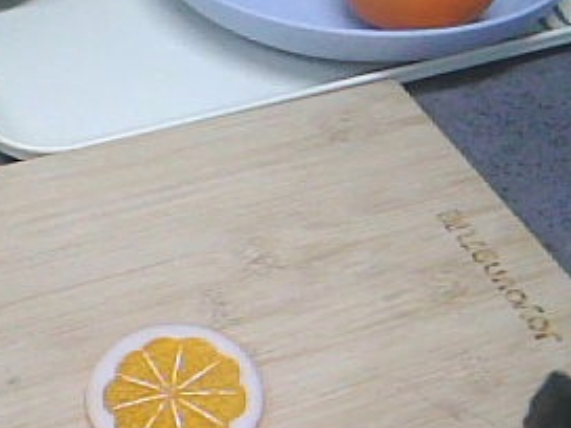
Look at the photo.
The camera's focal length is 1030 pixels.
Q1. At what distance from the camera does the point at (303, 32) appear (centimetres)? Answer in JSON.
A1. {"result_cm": 46.6}

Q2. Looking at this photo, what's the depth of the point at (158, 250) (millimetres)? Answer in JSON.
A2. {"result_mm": 380}

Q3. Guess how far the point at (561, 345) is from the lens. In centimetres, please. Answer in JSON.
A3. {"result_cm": 36.3}

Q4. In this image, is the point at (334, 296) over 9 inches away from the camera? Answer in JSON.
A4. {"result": true}

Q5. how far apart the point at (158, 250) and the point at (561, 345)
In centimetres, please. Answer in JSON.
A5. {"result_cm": 14.7}

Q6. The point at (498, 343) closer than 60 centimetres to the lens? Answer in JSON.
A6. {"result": true}

